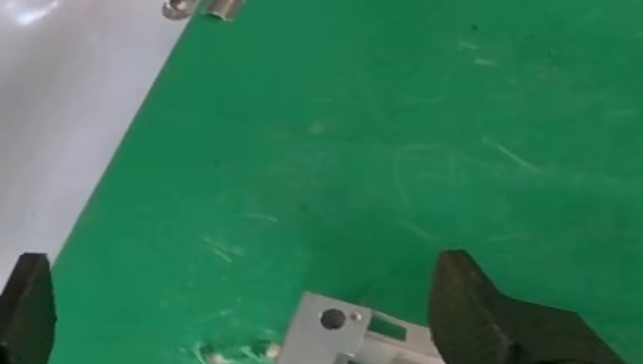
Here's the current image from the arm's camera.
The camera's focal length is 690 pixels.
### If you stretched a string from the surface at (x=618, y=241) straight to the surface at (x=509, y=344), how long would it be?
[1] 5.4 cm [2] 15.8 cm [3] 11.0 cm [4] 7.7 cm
[2]

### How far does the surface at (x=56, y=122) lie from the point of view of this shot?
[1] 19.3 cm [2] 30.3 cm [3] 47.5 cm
[3]

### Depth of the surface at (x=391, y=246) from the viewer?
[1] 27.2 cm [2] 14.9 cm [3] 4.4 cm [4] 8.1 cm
[1]

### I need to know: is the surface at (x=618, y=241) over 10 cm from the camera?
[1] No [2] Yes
[2]

